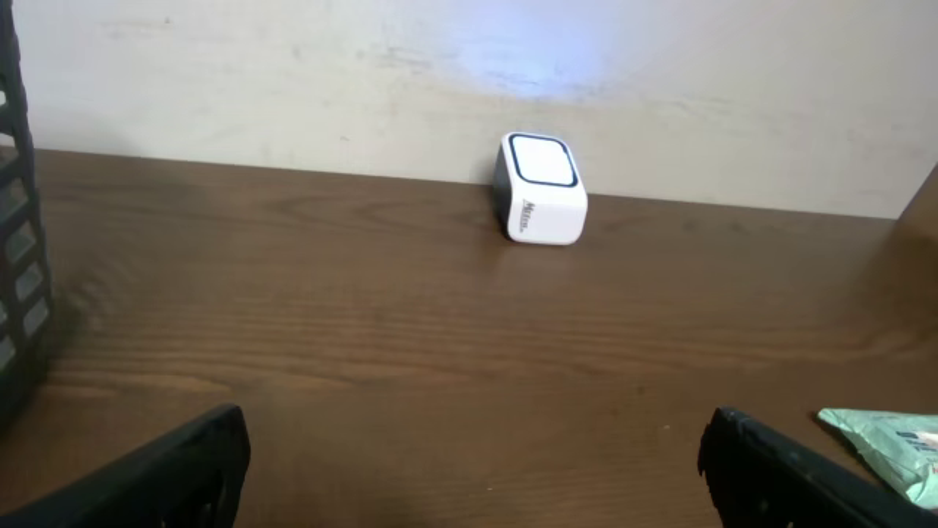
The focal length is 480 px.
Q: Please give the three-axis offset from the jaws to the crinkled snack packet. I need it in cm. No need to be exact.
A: Right 30 cm, down 18 cm and forward 17 cm.
